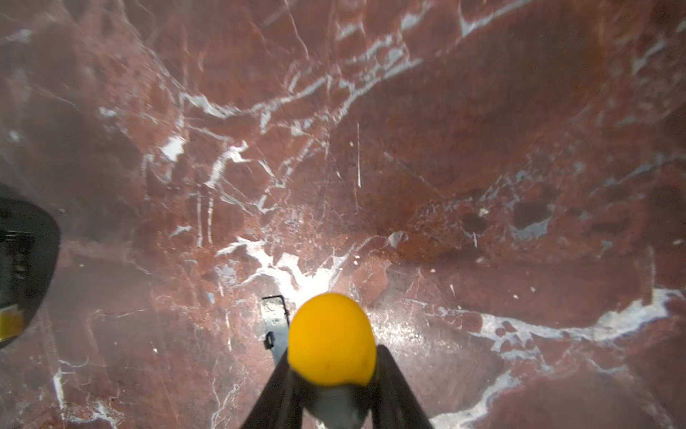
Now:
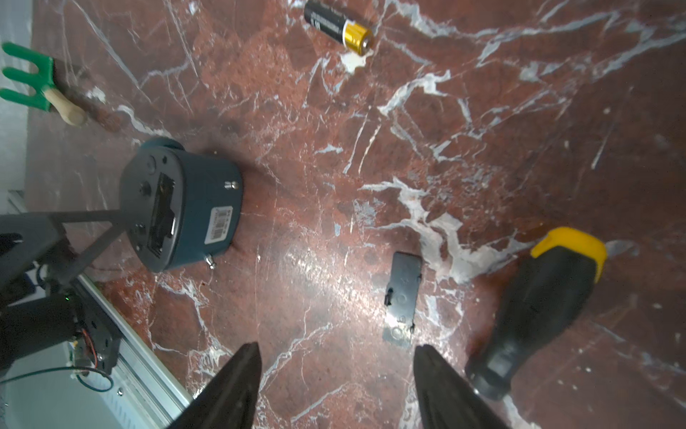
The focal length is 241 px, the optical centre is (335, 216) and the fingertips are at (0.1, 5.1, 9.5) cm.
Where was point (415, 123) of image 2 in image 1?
[236, 188]
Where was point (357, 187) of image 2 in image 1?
[213, 255]
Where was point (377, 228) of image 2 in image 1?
[241, 284]
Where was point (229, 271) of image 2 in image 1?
[133, 375]
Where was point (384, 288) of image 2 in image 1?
[265, 334]
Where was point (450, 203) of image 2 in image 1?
[284, 244]
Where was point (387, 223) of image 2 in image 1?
[246, 277]
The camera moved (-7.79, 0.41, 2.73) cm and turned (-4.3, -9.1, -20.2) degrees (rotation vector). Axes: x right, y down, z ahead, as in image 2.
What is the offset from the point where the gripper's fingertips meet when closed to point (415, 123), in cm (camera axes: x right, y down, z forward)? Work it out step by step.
In image 1: (236, 188)
Lens distortion: small
Corrected for the turn = (236, 188) rotated by (4.3, 9.1, 20.2) degrees = (294, 146)
Shift in x = 294 − 415 = -121 px
Pixels from centre = 294 − 335 = -41 px
Depth = (focal length × move right − pixels from centre × move ahead) / shift = (241 × (-7.79) − (-41) × 2.73) / (-121) = (-1877.39 − (-111.93)) / (-121) = -1765.46 / (-121) = 14.6 cm
Right of the camera ≈ 4.9 cm
Down from the camera ≈ -5.3 cm
Offset = (right, down, depth) − fingertips = (4.9, -5.3, 14.6) − (0.1, 5.1, 9.5) = (4.8, -10.4, 5.1) cm
Between the fingers? no
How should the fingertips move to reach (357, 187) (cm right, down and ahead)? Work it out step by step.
In image 1: (213, 255)
Lens distortion: small
Corrected for the turn = (213, 255) rotated by (4.3, 9.1, 20.2) degrees = (255, 200)
Shift in x = 255 − 357 = -102 px
Pixels from centre = 255 − 335 = -80 px
Depth = (focal length × move right − pixels from centre × move ahead) / shift = (241 × (-7.79) − (-80) × 2.73) / (-102) = (-1877.39 − (-218.4)) / (-102) = -1658.99 / (-102) = 16.3 cm
Right of the camera ≈ 1.5 cm
Down from the camera ≈ -1.8 cm
Offset = (right, down, depth) − fingertips = (1.5, -1.8, 16.3) − (0.1, 5.1, 9.5) = (1.4, -6.9, 6.8) cm
Between the fingers? no
